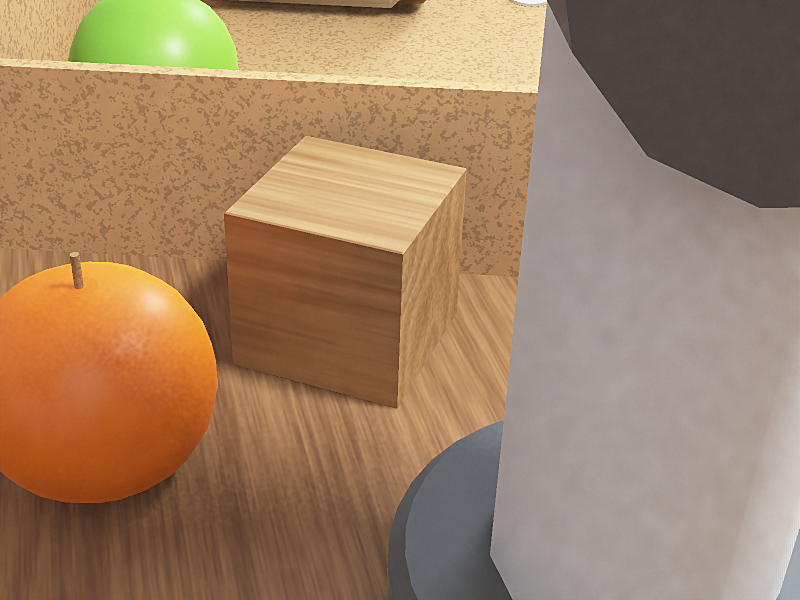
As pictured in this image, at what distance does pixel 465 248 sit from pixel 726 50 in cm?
28.1

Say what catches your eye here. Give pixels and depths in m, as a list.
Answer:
- block [345,268]: 0.353 m

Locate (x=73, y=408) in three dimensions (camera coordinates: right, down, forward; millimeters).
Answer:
(-83, 28, 297)

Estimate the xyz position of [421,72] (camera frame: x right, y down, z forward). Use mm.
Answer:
(11, -116, 594)

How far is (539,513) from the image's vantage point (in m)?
0.24

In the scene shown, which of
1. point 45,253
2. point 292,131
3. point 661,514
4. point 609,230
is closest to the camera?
point 609,230

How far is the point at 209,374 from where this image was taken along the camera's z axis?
0.32m

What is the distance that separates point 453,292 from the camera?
0.41 metres

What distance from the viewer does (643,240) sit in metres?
0.20

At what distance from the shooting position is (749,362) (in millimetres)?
206

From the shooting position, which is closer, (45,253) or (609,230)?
(609,230)

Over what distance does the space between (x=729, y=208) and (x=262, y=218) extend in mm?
193

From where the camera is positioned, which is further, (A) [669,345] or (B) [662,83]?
(A) [669,345]

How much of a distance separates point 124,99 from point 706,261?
0.27 m

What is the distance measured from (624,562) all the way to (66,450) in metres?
0.15

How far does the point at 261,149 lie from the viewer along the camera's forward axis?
0.42 metres

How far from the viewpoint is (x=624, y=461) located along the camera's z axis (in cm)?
22.3

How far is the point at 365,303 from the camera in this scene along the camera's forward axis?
0.36m
